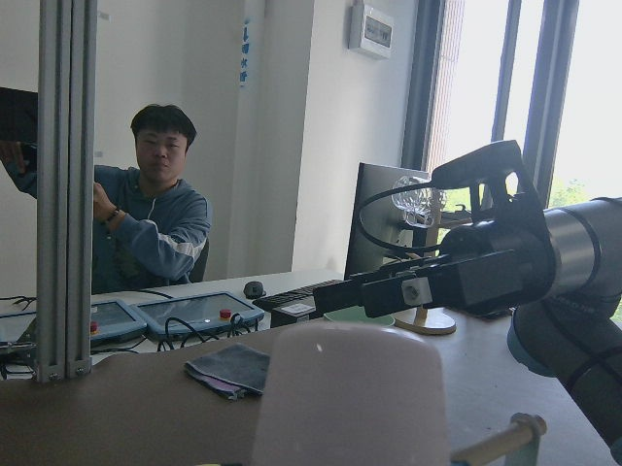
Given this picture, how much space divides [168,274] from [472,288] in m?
1.193

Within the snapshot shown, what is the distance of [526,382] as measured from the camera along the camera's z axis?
2.499 feet

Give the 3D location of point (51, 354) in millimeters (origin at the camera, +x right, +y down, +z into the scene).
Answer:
(-348, 160, 606)

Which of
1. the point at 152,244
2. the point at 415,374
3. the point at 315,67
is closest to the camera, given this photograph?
the point at 415,374

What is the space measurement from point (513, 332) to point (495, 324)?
2.152 ft

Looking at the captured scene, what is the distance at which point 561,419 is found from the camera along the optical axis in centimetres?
64.2

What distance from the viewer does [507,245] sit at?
0.340 m

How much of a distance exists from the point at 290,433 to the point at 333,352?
0.023 meters

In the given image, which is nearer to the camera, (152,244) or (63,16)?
(63,16)

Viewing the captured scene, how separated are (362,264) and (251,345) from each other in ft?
1.328

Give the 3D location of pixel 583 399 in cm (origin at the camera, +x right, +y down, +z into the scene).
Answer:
(23.2, 14.0, 38.3)

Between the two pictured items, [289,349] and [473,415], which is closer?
[289,349]

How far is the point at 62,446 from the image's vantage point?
0.485 meters

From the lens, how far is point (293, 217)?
2.424 m

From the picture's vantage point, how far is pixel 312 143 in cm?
241.5

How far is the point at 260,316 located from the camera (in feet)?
3.949

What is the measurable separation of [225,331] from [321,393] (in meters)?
1.031

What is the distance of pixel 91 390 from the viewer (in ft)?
1.970

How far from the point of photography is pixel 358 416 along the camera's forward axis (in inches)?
4.55

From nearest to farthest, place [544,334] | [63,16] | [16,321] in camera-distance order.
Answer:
[544,334] < [63,16] < [16,321]

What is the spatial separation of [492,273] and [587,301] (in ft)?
0.470

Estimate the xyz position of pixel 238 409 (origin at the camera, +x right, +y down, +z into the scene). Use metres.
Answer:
(-0.096, 0.228, 0.594)

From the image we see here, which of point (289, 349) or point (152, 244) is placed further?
point (152, 244)
